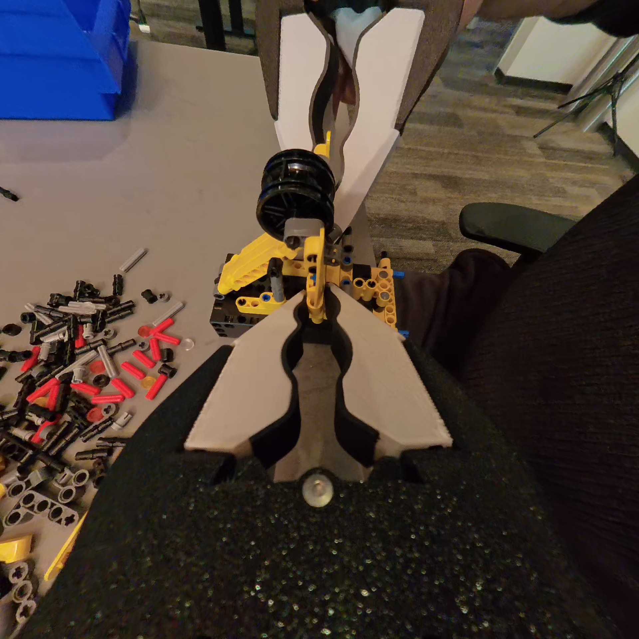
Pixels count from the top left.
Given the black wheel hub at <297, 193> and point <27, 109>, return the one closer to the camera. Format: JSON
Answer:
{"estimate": "black wheel hub at <297, 193>"}
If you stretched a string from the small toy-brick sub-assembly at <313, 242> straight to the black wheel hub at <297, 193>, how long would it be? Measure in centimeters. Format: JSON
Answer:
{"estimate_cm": 2.0}
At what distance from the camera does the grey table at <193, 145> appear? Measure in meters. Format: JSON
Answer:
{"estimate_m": 0.276}
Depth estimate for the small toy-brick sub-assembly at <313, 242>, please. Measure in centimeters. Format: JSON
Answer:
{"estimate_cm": 11.7}
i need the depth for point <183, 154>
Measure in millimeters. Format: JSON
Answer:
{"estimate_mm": 268}
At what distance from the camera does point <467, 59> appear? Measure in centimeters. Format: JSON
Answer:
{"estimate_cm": 232.6}
